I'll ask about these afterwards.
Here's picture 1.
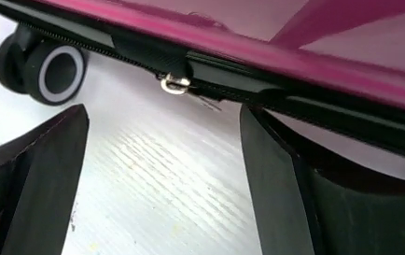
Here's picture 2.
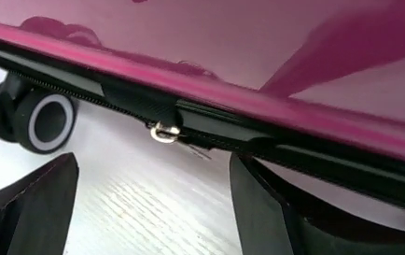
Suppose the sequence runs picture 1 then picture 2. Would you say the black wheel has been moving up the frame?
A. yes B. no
B
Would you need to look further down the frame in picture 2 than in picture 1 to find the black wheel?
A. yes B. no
A
